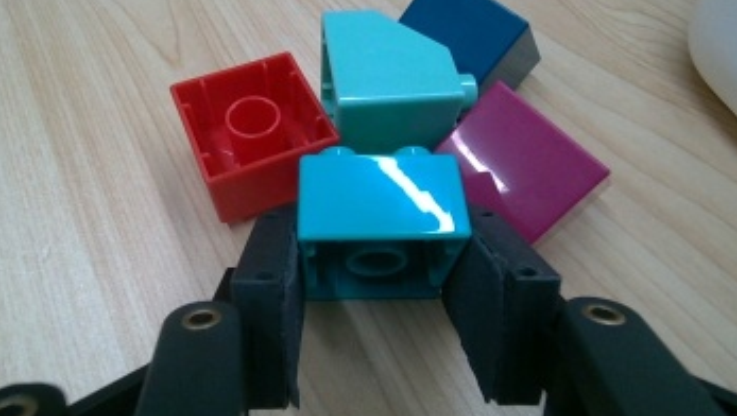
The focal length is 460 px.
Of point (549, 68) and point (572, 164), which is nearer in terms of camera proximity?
point (572, 164)

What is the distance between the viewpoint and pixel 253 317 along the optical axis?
0.07 m

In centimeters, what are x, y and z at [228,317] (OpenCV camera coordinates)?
(-2.0, 1.6, 6.4)

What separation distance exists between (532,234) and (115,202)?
0.10 m

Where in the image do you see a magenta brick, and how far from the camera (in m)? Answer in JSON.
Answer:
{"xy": [525, 160], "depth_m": 0.100}

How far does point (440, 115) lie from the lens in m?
0.11

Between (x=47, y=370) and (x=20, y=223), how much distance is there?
0.131ft

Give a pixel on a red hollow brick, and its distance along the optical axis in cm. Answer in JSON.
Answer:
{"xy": [249, 143], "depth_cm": 10.5}

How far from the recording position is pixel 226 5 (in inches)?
6.26

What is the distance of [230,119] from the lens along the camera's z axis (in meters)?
0.11

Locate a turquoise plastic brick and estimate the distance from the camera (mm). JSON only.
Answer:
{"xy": [381, 223], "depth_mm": 73}

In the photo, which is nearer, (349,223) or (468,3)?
(349,223)

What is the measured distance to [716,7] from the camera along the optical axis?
13.9 cm

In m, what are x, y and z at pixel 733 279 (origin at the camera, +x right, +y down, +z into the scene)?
(0.092, 0.018, 0.122)

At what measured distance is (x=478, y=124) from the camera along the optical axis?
0.342 ft

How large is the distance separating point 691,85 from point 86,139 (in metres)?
0.19

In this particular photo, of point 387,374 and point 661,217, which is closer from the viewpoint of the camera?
point 387,374

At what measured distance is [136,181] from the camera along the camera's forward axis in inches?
4.71

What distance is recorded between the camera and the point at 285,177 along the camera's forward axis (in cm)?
10.6
